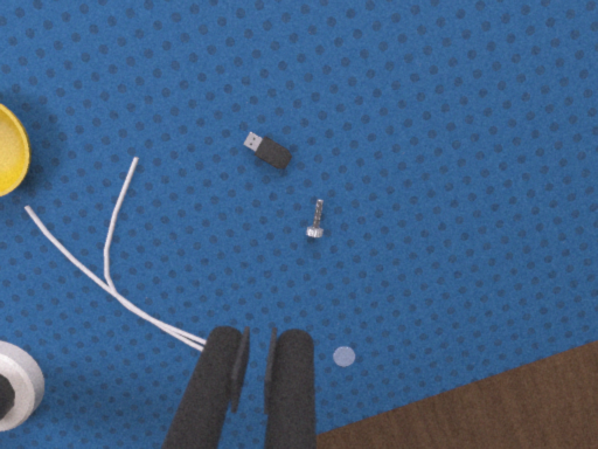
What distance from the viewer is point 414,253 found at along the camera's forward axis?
0.400 m

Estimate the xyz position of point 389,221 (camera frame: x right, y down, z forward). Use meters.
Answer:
(0.082, -0.003, 0.392)

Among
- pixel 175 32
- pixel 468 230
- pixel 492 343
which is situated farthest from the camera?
pixel 492 343

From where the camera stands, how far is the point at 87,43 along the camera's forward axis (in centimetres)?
35.5

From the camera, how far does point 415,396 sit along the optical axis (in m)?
0.438

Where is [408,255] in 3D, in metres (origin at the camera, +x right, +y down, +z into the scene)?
(0.101, 0.029, 0.400)

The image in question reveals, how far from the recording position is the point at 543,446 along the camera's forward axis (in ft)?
4.667

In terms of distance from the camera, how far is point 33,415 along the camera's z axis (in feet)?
1.451

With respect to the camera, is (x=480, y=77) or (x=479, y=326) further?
(x=479, y=326)

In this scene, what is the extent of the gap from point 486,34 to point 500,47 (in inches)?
0.63

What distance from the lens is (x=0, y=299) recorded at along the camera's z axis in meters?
0.411

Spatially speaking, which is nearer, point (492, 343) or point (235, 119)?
point (235, 119)

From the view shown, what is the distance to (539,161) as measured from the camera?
1.245ft

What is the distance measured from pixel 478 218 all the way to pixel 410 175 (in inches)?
2.91

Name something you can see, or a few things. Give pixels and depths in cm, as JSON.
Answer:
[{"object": "bolt", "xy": [317, 221], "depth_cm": 38.3}, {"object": "coin", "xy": [343, 356], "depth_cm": 42.4}, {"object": "plug", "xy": [269, 151], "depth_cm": 36.8}]

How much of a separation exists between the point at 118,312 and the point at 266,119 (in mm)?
230

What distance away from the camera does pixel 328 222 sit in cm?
39.3

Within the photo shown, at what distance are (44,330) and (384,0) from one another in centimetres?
42.6
